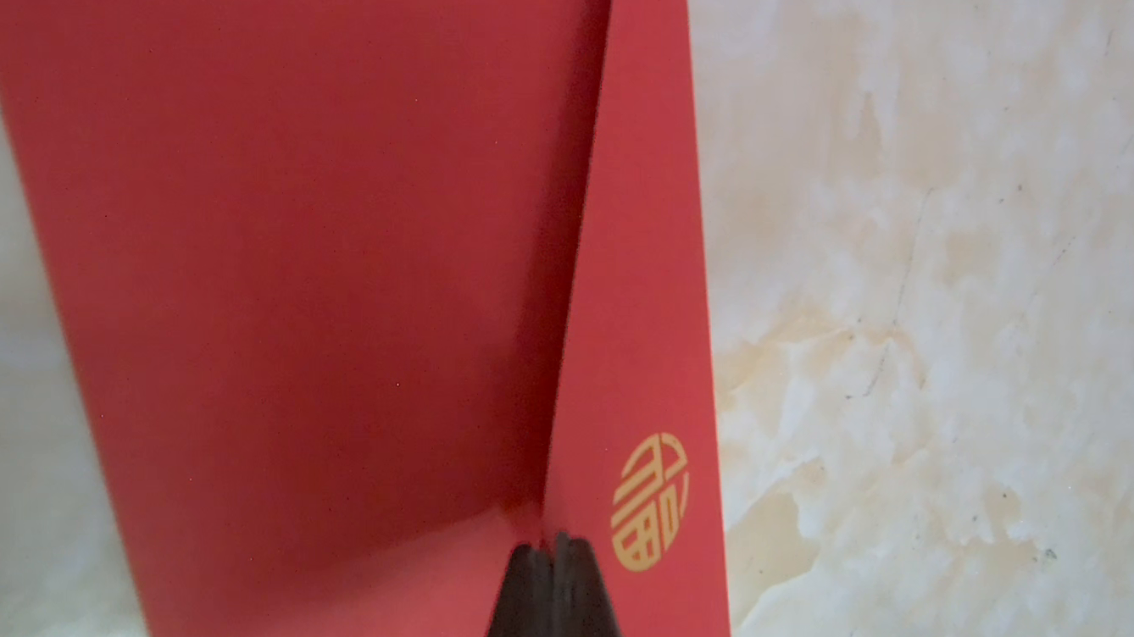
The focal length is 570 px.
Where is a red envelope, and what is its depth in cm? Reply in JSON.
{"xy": [326, 201], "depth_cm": 9.2}
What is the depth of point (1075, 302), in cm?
21.1
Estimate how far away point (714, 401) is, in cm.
13.6
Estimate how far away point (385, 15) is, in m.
0.093
